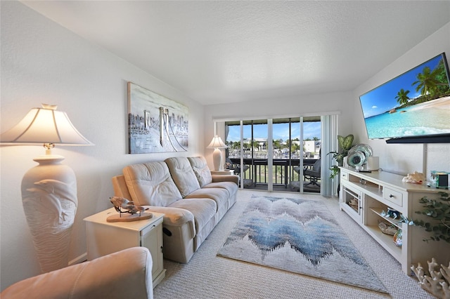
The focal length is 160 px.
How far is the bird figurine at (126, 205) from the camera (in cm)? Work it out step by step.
Edge pixels: (110, 197), (143, 212)
Actual size ≈ 31.7 cm
Size in the image = √((143 − 110)² + (212 − 197)²) = 36 px
Distance from the camera = focal length × actual size / size in the image = 160 × 31.7 / 36 = 140.9 cm
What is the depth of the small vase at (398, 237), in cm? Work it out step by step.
Edge pixels: (399, 229), (399, 246)
Actual size ≈ 18.3 cm
Size in the image = 246 − 229 = 17 px
Distance from the camera = focal length × actual size / size in the image = 160 × 18.3 / 17 = 172.2 cm
